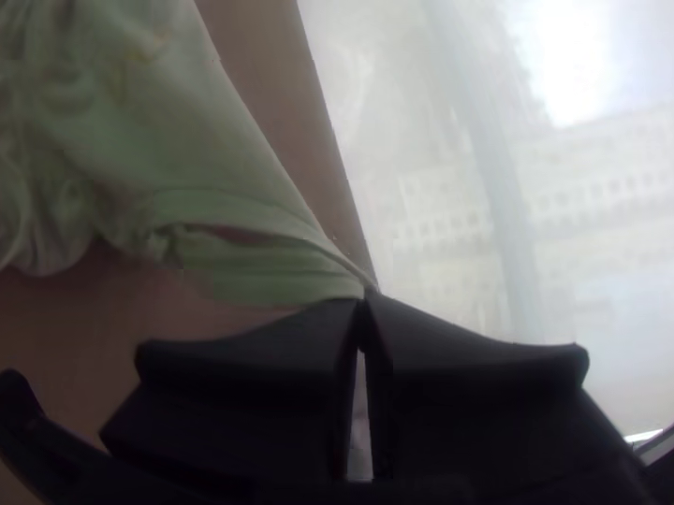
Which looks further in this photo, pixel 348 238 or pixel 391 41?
pixel 391 41

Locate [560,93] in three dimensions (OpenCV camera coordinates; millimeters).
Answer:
(383, -266, 403)

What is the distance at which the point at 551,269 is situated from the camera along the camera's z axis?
49.2 centimetres

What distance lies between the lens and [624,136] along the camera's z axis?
1.145ft

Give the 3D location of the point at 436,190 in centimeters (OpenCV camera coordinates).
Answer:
(19.3, -11.9, 59.5)

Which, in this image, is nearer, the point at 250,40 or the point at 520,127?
the point at 250,40

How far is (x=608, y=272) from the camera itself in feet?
1.386

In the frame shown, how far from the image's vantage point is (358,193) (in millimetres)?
486

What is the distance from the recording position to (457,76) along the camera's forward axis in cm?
51.0

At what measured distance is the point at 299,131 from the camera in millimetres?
384

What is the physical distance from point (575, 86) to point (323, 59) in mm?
439

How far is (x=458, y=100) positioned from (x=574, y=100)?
224mm

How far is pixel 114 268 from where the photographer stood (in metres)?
0.194

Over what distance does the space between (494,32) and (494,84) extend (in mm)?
109

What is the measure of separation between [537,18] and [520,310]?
56.1 cm

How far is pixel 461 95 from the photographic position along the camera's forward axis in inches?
20.36

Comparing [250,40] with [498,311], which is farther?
[498,311]
